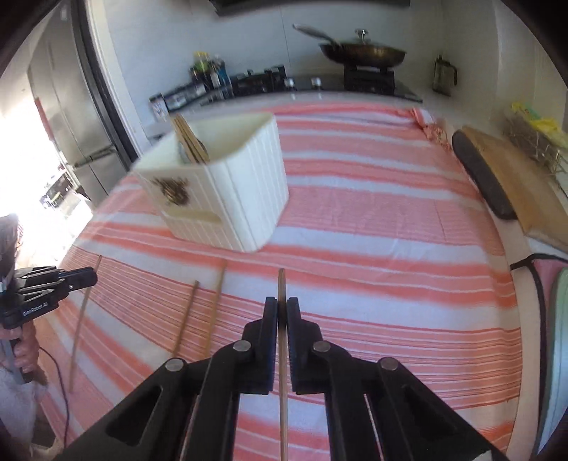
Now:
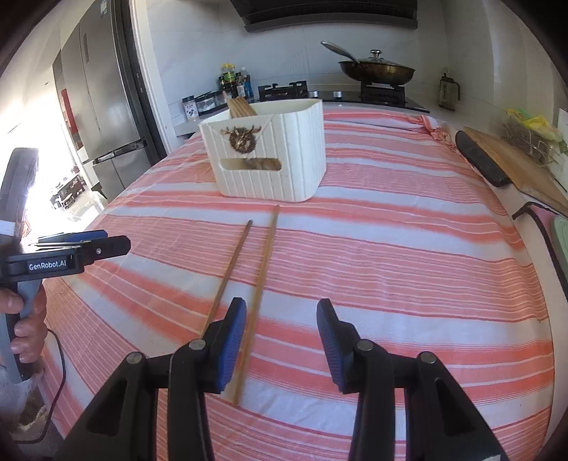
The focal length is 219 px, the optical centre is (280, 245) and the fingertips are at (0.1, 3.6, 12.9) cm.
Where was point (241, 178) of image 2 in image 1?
[186, 226]
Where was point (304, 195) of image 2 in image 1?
[255, 245]
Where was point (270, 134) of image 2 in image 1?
[200, 189]
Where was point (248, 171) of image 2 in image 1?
[190, 221]
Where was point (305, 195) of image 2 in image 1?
[256, 245]
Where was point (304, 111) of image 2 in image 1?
[239, 154]
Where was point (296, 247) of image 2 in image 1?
[239, 322]
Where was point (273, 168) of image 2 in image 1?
[214, 221]
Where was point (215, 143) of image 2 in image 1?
[151, 191]
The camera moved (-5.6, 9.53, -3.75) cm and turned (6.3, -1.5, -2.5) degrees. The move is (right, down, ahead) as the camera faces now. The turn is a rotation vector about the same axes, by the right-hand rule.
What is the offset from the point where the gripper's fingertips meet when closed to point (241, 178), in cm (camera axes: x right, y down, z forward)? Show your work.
Match in image 1: (186, 226)
Lens distortion: small
With the camera's turn undone = (186, 226) rotated by (-6.3, 1.5, 2.5) degrees = (193, 246)
Disparity in y = 246 - 178 = 68 px
Pixels from centre = 246 - 245 = 1 px
Depth = (focal length * move down - pixels from centre * move ahead) / disparity = (219 * 9.53 - 1 * (-3.75)) / 68 = (2087.07 - (-3.75)) / 68 = 2090.82 / 68 = 30.7 cm
Right of the camera: about -5.6 cm
Down from the camera: about -9.7 cm
Offset = (right, down, depth) - fingertips = (-5.6, -9.7, 30.7) - (0.1, 3.6, 12.9) = (-5.7, -13.3, 17.8) cm
Would the fingertips close on that exact spot? no
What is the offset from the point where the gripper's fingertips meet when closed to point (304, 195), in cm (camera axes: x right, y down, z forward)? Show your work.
Match in image 1: (255, 245)
Lens distortion: small
With the camera's turn undone = (255, 245) rotated by (-6.3, 1.5, 2.5) degrees = (260, 268)
Disparity in y = 268 - 195 = 73 px
Pixels from centre = 268 - 245 = 23 px
Depth = (focal length * move down - pixels from centre * move ahead) / disparity = (219 * 9.53 - 23 * (-3.75)) / 73 = (2087.07 - (-86.25)) / 73 = 2173.32 / 73 = 29.8 cm
Right of the camera: about 3.4 cm
Down from the camera: about -7.0 cm
Offset = (right, down, depth) - fingertips = (3.4, -7.0, 29.8) - (0.1, 3.6, 12.9) = (3.3, -10.6, 16.9) cm
Would the fingertips close on that exact spot? no
